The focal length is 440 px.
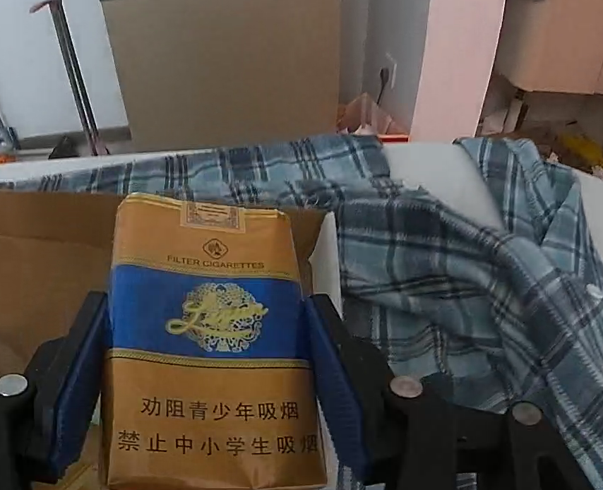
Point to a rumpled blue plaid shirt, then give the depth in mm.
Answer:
[488,284], 208 mm

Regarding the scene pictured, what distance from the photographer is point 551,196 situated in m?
0.28

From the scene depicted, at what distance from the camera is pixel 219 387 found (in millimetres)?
99

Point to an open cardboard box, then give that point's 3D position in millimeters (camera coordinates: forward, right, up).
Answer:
[8, 270], at (221, -176, -21)

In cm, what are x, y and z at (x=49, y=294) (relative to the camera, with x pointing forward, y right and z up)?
(21.5, -14.0, -3.2)

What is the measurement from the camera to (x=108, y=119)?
57.62 inches

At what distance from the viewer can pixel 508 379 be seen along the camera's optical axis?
0.20 m

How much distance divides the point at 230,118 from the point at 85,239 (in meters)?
0.82

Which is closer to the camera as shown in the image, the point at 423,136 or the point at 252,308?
the point at 252,308

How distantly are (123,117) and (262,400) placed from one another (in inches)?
62.62

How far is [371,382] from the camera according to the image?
0.09 metres

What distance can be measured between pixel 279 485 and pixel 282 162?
25.5 cm

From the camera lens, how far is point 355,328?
0.743 ft

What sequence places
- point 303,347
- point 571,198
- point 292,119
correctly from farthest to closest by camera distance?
point 292,119
point 571,198
point 303,347

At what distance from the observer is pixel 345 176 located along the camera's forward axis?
30.8 centimetres

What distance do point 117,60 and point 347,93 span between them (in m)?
0.91

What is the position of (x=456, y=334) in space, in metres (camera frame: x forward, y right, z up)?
(0.215, 0.082, -0.047)

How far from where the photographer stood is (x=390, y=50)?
1242 mm
